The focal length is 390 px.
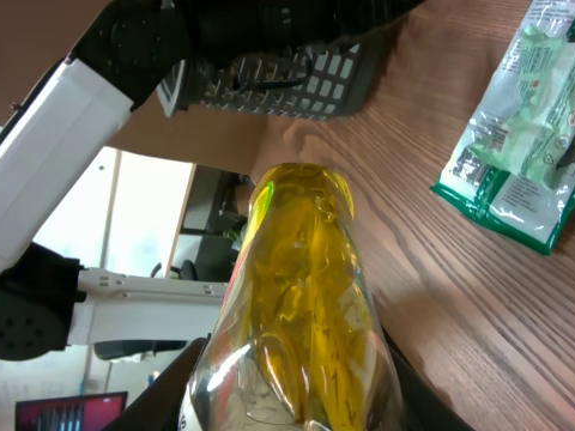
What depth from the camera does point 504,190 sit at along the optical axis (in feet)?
1.174

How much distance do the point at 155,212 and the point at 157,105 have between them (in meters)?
1.792

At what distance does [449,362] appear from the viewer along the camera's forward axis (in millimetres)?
406

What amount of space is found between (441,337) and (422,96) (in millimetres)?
288

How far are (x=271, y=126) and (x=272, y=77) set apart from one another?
381mm

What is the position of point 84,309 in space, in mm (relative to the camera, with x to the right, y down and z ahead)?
(-176, 81, 336)

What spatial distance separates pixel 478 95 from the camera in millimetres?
409

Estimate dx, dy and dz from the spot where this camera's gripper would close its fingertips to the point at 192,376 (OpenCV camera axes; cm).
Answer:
(-1.9, -0.4, -2.1)

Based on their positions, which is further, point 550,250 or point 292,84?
point 292,84

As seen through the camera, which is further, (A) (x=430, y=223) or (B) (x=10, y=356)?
(A) (x=430, y=223)

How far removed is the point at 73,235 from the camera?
7.725 ft

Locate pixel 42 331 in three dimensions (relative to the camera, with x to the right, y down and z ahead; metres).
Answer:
(-0.201, 0.095, 0.317)

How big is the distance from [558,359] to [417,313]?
0.155 m

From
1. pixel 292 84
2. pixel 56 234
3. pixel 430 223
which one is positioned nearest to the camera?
pixel 430 223

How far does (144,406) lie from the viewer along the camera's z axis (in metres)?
0.062

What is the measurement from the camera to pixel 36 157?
0.277 metres

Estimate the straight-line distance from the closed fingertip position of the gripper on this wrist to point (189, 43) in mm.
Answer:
259

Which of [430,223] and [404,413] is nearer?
[404,413]

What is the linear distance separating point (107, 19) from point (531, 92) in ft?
1.069

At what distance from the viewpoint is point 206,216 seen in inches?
103.78

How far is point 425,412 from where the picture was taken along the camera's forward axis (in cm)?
6.0

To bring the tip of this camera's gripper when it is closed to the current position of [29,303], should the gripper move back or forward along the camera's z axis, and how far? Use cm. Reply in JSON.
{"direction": "forward", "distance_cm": 20.8}

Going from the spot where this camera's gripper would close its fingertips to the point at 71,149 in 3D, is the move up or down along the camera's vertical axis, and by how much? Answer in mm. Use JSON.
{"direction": "up", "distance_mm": 84}

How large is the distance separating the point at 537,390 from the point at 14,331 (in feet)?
1.422

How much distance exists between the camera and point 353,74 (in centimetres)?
55.6

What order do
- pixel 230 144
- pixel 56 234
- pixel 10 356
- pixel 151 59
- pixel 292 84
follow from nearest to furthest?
pixel 151 59 < pixel 10 356 < pixel 292 84 < pixel 230 144 < pixel 56 234

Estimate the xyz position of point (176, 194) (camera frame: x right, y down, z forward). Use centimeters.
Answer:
(-69.1, -13.2, 243.4)
